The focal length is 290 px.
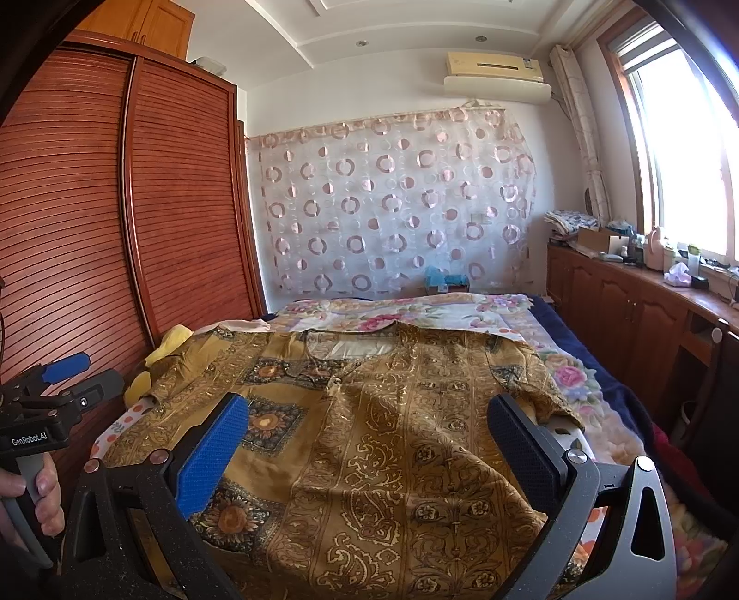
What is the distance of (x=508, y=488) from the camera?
18.5 centimetres

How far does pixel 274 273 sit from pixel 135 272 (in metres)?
1.71

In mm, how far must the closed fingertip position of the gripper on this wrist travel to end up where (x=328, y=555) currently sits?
163

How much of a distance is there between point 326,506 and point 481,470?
0.14m

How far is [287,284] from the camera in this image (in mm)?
2419

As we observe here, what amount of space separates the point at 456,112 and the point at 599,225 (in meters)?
1.36

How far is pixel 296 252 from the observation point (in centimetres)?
231.2

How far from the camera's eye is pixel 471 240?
2041 millimetres

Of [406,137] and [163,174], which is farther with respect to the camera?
[406,137]

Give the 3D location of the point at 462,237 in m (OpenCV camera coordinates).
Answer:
(0.724, -0.595, 2.052)

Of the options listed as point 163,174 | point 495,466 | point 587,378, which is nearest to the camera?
point 495,466

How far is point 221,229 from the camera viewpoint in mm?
1205

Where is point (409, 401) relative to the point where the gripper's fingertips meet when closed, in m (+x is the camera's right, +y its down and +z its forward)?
(0.053, 0.075, 0.225)

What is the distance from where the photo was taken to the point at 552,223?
172.5 cm

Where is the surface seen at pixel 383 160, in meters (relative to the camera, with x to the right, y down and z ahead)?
(0.123, -1.175, 1.960)

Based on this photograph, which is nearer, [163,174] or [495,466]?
[495,466]

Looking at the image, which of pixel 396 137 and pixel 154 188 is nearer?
pixel 154 188

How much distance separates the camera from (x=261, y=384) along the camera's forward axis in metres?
0.43

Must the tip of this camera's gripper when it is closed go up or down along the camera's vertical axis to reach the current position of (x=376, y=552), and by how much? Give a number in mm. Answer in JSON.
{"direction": "down", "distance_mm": 151}

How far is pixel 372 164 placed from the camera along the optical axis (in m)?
1.98

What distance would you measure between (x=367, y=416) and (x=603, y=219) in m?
2.16

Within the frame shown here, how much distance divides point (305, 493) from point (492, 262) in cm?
216.1

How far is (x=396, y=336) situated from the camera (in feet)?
1.83

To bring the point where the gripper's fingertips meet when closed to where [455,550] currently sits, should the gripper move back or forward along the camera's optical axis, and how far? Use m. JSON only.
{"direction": "forward", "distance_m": 0.028}

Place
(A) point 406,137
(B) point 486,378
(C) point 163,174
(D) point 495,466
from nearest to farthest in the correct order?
(D) point 495,466
(B) point 486,378
(C) point 163,174
(A) point 406,137

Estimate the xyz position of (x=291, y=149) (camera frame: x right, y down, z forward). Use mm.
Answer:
(-633, -1374, 2032)

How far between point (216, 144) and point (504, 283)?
2.15 meters
